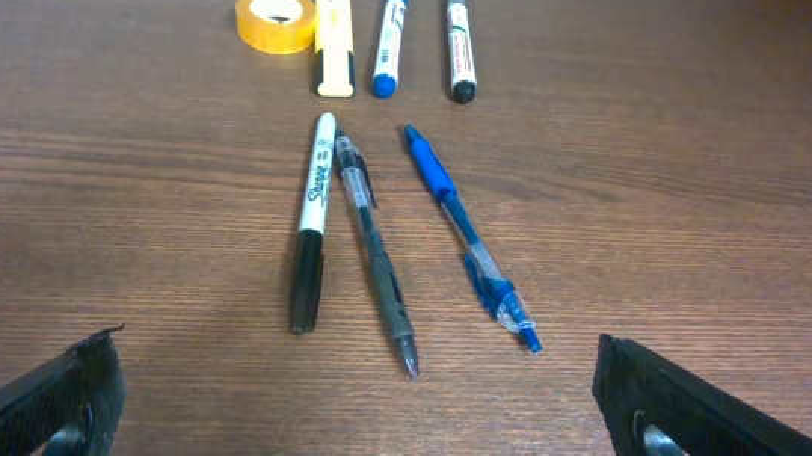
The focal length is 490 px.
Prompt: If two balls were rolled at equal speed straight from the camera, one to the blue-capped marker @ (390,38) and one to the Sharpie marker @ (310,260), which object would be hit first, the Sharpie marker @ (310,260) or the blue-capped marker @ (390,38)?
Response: the Sharpie marker

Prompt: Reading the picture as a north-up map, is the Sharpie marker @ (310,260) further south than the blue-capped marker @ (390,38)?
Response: yes

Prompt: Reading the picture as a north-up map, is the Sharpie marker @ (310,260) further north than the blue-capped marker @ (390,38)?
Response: no

